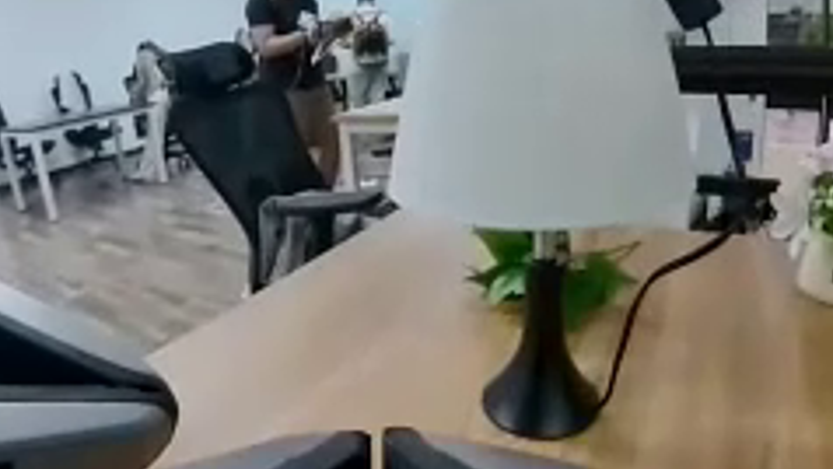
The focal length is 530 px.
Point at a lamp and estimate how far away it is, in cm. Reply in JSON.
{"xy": [547, 92], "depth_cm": 28.7}
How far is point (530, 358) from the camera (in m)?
0.415
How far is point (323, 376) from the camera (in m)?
0.511
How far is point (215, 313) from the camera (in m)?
2.317
